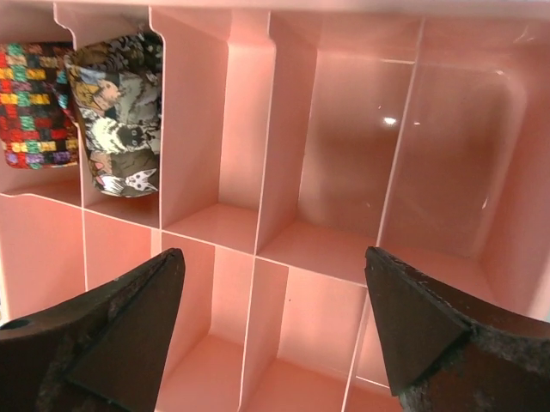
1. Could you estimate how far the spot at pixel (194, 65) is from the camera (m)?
Roughly 0.208m
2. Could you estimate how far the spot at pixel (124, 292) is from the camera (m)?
Roughly 0.097m
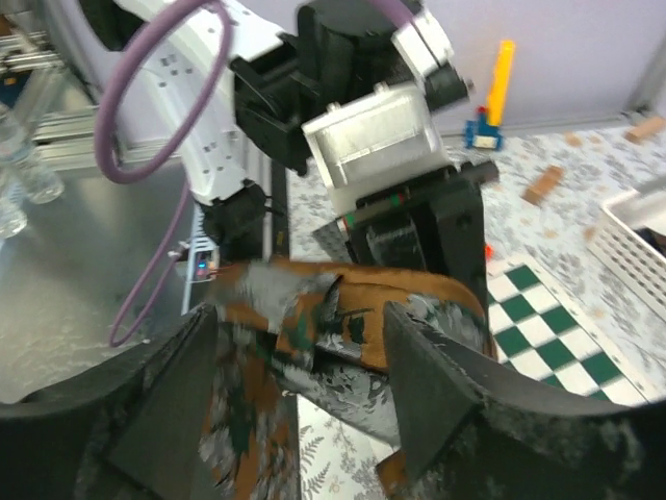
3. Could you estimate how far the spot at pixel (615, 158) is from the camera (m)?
Roughly 0.801m
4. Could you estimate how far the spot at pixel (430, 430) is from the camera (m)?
Roughly 0.092m
